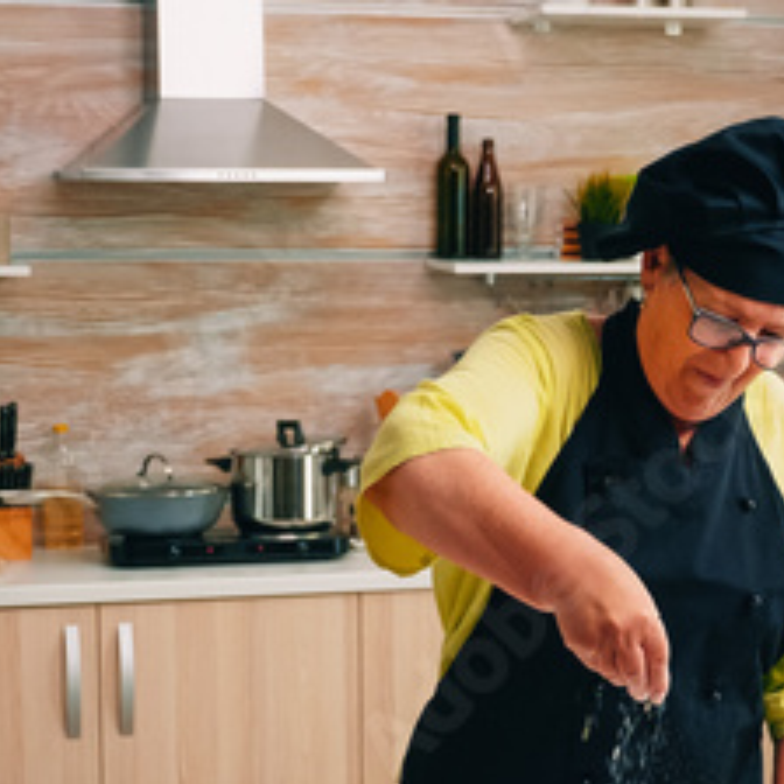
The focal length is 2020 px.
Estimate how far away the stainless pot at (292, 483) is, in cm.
413.3
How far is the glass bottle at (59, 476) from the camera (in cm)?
430.9
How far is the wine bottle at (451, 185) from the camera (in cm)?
442.6
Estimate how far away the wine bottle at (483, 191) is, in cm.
443.4
